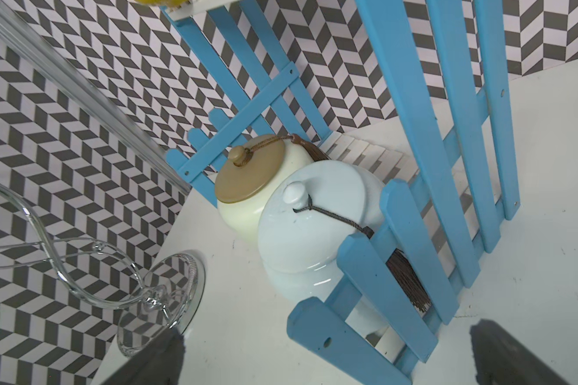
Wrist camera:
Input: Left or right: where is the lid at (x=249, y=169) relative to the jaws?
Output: left
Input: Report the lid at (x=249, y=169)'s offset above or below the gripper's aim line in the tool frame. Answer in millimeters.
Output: 60 down
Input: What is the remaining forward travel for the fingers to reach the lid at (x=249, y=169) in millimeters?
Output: 230
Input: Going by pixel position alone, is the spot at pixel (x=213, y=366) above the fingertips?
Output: no
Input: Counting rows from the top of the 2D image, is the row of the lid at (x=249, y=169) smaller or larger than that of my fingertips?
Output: smaller
